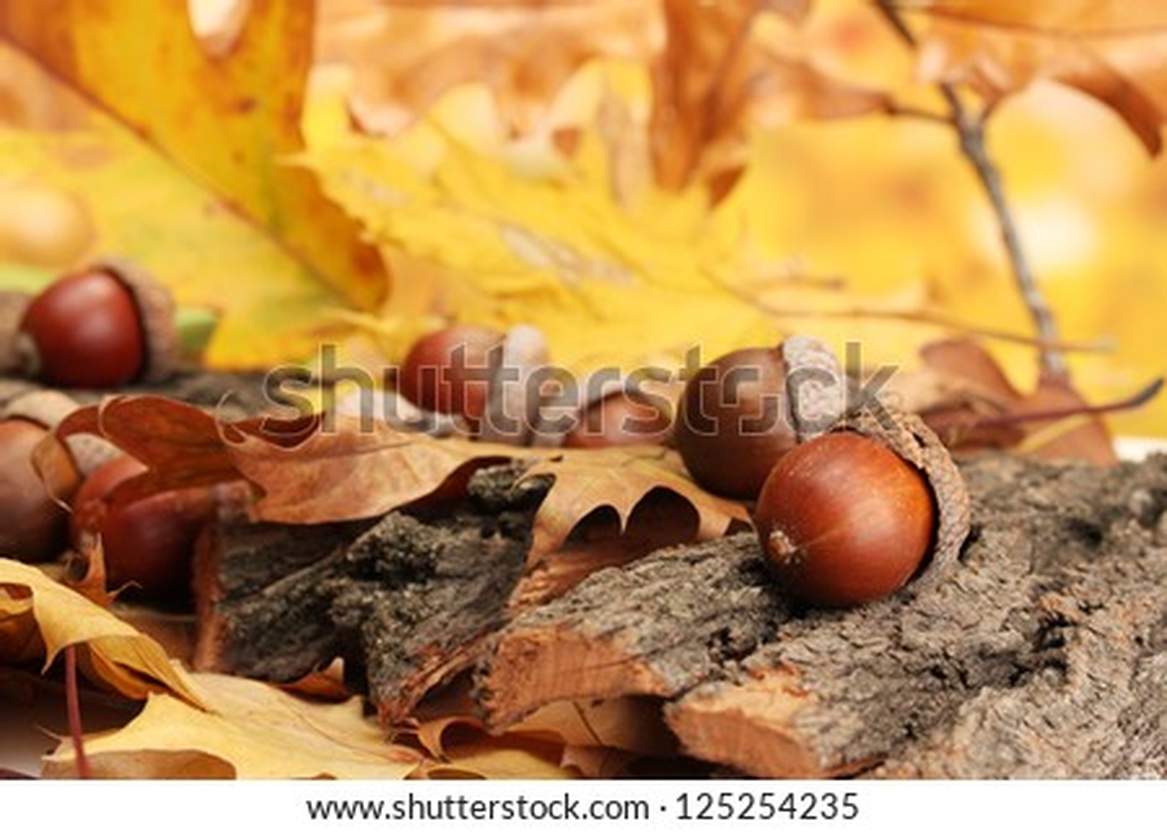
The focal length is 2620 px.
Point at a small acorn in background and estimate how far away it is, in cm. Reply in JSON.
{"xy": [107, 330], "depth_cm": 35.1}
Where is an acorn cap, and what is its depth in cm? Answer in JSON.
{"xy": [932, 473], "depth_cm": 27.0}
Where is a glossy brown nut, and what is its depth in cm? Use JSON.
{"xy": [844, 522], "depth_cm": 26.5}
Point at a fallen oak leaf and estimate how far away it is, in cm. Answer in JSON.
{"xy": [374, 465], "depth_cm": 29.1}
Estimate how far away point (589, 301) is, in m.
0.373
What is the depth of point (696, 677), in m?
0.256
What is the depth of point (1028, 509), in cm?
30.0
